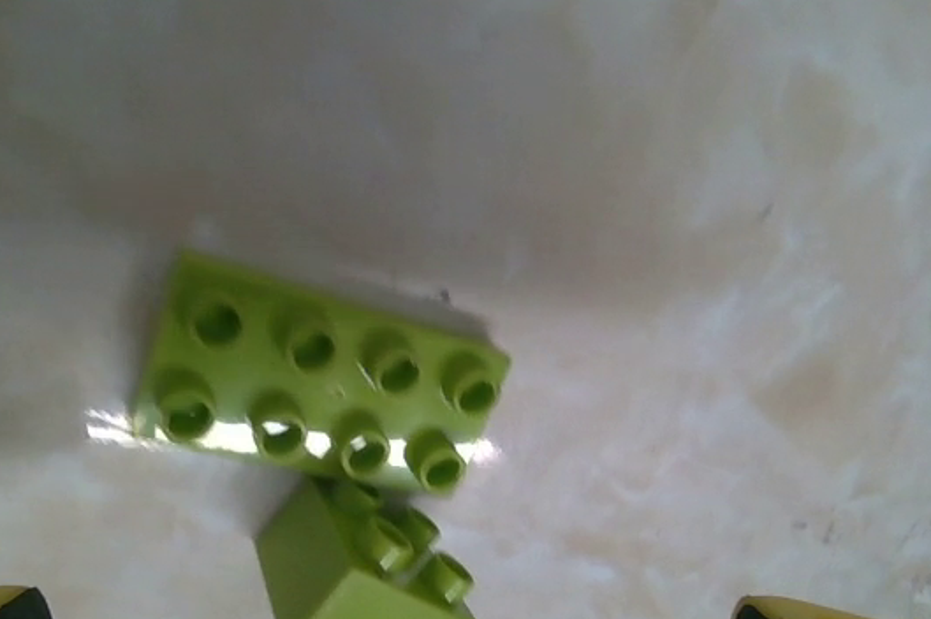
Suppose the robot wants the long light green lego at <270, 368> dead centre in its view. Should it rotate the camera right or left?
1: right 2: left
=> 2
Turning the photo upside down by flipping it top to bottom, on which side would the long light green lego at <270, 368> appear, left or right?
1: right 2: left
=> 2
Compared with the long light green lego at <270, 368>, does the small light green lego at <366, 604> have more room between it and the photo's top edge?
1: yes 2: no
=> 1
